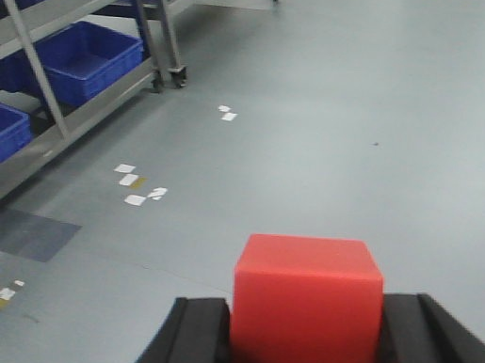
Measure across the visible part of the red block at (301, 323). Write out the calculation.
Real size ≈ 3.6 cm
Edge pixels: (230, 319), (380, 329)
Apparent size = √((380 - 230)² + (329 - 319)²) = 150 px
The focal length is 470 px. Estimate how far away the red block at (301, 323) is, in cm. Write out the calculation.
Distance = focal length × real size / apparent size = 470 × 3.6 / 150 = 11.3 cm
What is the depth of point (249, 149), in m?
1.861
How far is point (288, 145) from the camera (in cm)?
185.7
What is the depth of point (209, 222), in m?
1.537
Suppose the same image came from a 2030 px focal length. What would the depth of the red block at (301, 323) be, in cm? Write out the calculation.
Distance = focal length × real size / apparent size = 2030 × 3.6 / 150 = 48.7 cm
